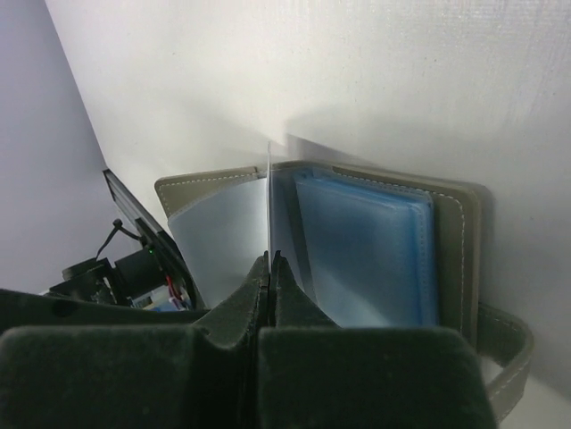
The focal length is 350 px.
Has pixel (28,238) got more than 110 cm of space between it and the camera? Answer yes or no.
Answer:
no
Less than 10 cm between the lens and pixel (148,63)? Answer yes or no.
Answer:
no
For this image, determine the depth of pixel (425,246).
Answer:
approximately 10.8 cm
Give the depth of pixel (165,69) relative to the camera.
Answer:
approximately 24.3 cm
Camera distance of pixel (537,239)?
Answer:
approximately 9.0 cm
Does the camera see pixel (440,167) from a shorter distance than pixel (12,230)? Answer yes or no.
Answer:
yes
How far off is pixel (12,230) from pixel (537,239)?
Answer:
approximately 80.5 cm
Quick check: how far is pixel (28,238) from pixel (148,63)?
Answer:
approximately 58.7 cm
